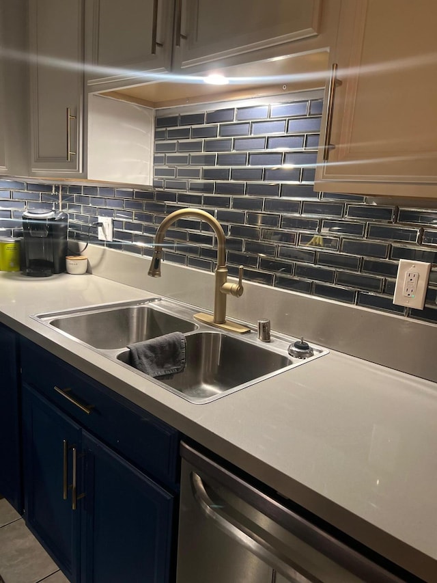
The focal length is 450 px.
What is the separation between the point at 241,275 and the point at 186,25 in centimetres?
78

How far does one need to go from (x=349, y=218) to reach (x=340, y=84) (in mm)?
441

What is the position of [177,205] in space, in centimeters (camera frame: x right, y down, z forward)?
(-17, -36, 191)

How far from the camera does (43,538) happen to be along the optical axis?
62.3 inches

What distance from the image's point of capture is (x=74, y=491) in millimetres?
1349

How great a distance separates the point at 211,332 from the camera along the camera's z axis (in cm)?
154

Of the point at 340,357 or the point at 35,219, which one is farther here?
the point at 35,219

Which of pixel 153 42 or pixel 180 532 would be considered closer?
pixel 180 532

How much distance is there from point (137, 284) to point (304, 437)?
133 cm

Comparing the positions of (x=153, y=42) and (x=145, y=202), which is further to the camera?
(x=145, y=202)

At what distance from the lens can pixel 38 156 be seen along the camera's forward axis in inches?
82.4

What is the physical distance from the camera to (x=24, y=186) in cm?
252

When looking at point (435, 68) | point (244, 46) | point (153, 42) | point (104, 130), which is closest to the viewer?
point (435, 68)

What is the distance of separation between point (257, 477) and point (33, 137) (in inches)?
74.8

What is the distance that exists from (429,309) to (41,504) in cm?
141

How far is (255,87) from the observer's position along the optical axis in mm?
1479

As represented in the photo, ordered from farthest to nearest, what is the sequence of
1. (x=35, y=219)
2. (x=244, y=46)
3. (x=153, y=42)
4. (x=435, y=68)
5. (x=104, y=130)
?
1. (x=35, y=219)
2. (x=104, y=130)
3. (x=153, y=42)
4. (x=244, y=46)
5. (x=435, y=68)

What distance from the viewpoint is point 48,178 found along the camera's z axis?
2107mm

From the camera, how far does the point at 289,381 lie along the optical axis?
3.86ft

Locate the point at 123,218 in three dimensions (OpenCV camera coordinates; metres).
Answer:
(-0.45, -0.35, 2.17)

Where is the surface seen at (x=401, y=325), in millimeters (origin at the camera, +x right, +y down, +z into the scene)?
(502, 94, 1246)

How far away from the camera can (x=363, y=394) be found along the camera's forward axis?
1.12 m

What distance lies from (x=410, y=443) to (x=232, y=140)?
119 cm
